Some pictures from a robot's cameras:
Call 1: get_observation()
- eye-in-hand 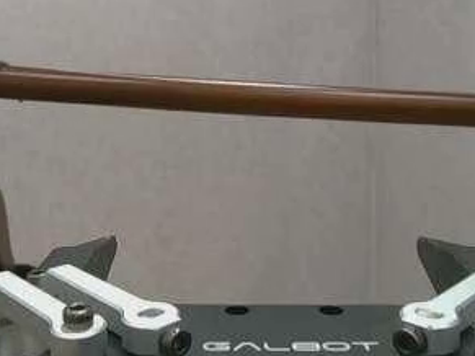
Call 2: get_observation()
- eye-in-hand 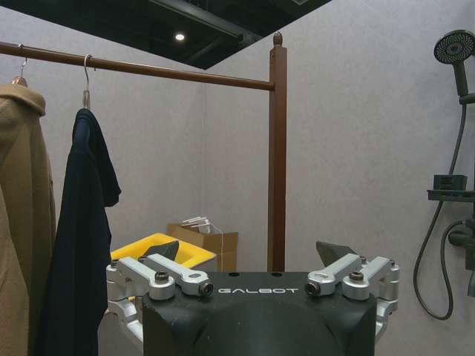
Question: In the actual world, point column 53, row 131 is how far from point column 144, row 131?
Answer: approx. 0.63 metres

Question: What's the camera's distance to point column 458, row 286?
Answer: approx. 1.19 metres

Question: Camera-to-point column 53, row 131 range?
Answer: approx. 1.94 metres

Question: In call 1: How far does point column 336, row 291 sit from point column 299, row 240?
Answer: approx. 0.21 metres

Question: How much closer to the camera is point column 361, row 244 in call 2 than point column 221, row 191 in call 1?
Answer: 0.75 metres

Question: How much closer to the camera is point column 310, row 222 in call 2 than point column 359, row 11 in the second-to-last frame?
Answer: 0.62 metres

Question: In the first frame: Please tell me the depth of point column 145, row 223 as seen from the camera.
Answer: approx. 2.09 metres

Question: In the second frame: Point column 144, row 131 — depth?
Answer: approx. 2.33 metres

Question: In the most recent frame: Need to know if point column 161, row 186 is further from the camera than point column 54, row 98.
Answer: yes

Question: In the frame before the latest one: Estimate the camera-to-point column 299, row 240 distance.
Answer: approx. 2.22 metres

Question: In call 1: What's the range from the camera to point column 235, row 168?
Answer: approx. 2.18 metres

